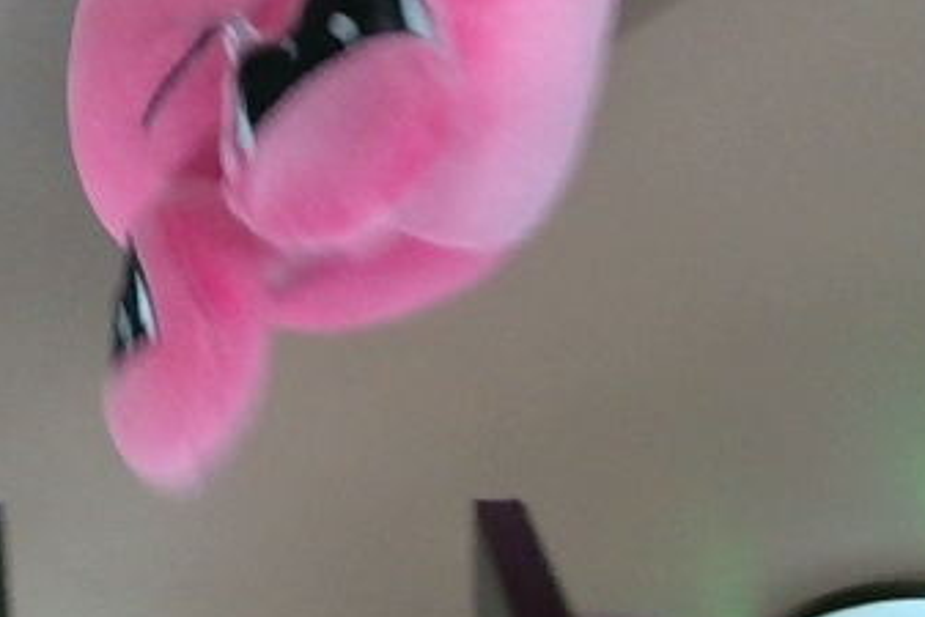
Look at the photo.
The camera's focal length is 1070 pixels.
I'm aiming for the toy: left or right from here?
right
